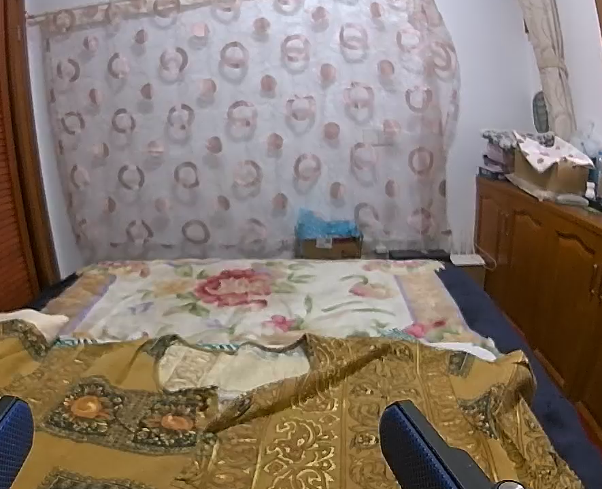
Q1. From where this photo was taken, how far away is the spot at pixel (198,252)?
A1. 231.3 cm

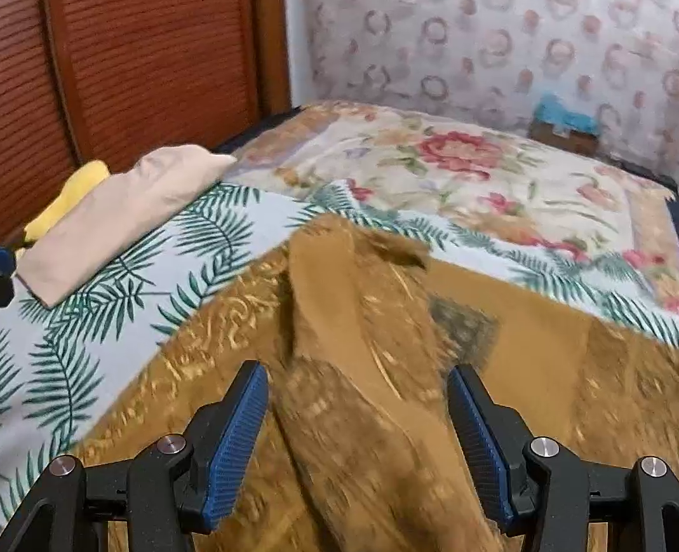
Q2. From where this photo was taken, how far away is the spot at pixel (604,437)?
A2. 17.1 cm

